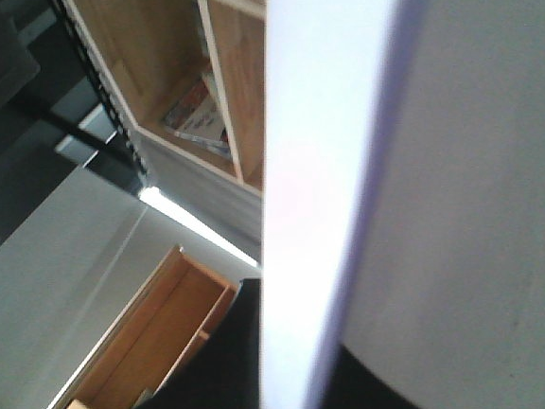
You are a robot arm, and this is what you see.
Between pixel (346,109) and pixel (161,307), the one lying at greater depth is pixel (161,307).
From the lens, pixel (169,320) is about 1.65 m away.
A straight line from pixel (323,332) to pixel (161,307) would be 1.64 m long.
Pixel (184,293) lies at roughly 1.71 m from the camera.
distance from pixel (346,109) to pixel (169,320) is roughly 1.69 m
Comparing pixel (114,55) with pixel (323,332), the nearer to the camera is pixel (323,332).
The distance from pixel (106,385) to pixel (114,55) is 1.11 m.
